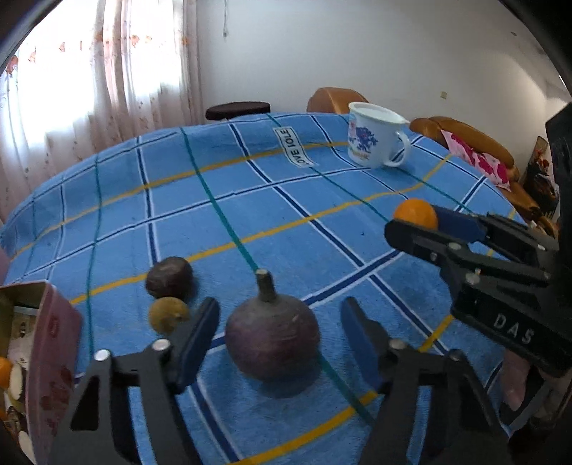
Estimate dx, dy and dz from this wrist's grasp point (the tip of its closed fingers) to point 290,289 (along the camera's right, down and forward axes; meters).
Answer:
(0.008, -0.001, 0.029)

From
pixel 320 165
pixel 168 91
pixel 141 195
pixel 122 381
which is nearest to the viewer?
pixel 122 381

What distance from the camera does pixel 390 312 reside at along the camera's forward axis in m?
0.14

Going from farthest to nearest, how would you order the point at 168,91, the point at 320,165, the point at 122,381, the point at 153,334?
the point at 168,91 → the point at 320,165 → the point at 153,334 → the point at 122,381

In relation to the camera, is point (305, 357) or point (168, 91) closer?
point (305, 357)

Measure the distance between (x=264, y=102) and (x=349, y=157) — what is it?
1934mm

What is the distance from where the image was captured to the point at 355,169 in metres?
0.32

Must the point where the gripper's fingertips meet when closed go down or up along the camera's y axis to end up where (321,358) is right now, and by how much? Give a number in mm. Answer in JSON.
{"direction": "down", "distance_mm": 37}

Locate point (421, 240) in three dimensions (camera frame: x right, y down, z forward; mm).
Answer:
(77, -2, 100)

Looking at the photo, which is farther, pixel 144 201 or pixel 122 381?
pixel 144 201

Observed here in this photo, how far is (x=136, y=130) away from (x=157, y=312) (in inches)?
62.35

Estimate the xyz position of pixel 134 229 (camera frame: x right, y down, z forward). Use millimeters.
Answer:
(-162, -17, 205)

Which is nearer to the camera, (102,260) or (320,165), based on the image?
(102,260)

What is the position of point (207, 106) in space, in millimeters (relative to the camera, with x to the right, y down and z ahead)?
(-808, -1540, 1988)

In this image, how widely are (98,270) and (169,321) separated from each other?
4.74 inches

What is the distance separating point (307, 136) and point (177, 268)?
0.31 m

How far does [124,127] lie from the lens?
97.5 centimetres

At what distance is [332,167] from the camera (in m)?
0.32

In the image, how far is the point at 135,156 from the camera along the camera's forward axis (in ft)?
0.84

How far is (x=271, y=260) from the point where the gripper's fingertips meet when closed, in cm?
5.4

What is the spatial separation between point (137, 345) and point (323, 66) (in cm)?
254.8

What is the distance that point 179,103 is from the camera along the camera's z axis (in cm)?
151.6

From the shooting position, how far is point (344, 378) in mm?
113

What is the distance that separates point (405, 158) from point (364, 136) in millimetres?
76

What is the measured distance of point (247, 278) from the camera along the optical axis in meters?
0.17

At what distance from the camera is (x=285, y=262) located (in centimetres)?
17.9

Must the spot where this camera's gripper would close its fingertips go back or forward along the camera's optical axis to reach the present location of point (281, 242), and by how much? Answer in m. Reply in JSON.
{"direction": "forward", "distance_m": 0.064}
